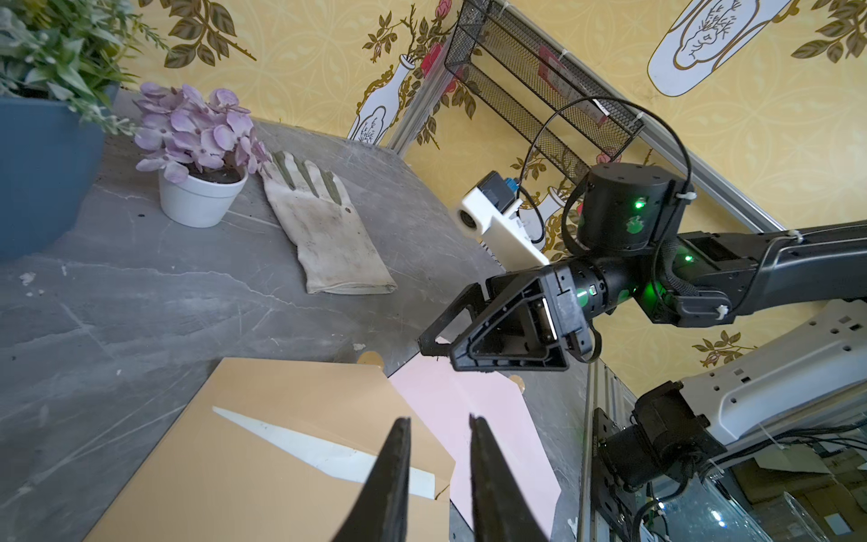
If the soiled cream glove and the brown envelope swapped places, would the soiled cream glove look bigger to the camera afterward?
a. no b. yes
Answer:
b
Would the soiled cream glove have a smaller row number than the brown envelope in an image array where row 0 is the top?
a. no b. yes
Answer:
b
Moving sideways, through which edge could the brown envelope leave the frame after the shorter trip: left or right?
a. right b. left
Answer:
b
If each object's y is its pixel distance from the top edge of the image, which is nearer zero, the brown envelope or the soiled cream glove?
a. the brown envelope b. the soiled cream glove
Answer:
b
Flicking between left and right images of a stereo camera here, which would appear to jump less: the soiled cream glove or the brown envelope?
a. the soiled cream glove b. the brown envelope
Answer:
a
Of the two upright gridlines in a rule-of-thirds overlay, which one, left or right, is closer to the brown envelope?
a. right b. left
Answer:
b
